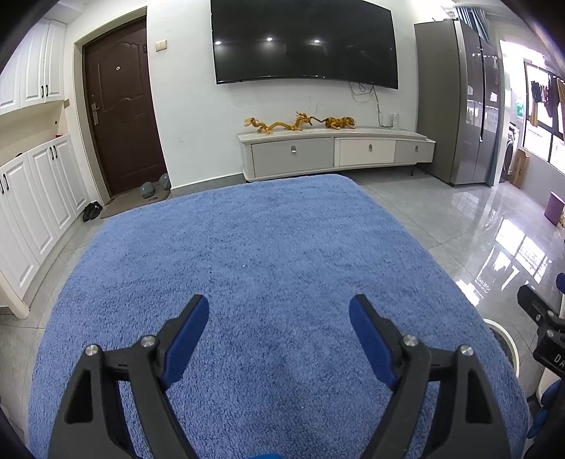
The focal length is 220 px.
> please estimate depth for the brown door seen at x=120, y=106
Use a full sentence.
The brown door seen at x=120, y=106 has a depth from the camera of 1.412 m.
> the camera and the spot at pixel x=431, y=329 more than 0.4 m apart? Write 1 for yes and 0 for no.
0
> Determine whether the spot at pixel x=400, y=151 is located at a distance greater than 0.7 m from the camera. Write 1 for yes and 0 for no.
1
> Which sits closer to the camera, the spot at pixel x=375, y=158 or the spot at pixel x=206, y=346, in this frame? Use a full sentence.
Between the spot at pixel x=375, y=158 and the spot at pixel x=206, y=346, the one closer to the camera is the spot at pixel x=206, y=346.
